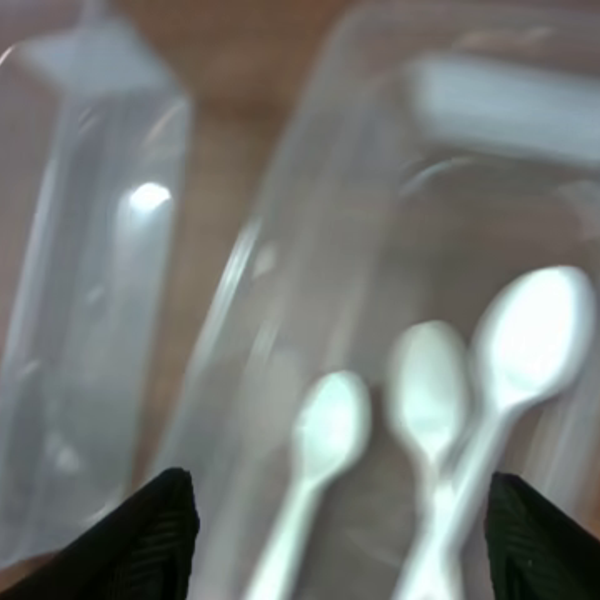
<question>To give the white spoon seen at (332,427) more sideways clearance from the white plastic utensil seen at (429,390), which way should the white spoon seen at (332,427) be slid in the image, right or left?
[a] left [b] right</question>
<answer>a</answer>
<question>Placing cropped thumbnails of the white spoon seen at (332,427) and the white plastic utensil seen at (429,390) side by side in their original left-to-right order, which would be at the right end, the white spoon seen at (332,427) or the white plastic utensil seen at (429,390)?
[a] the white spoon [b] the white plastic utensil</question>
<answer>b</answer>
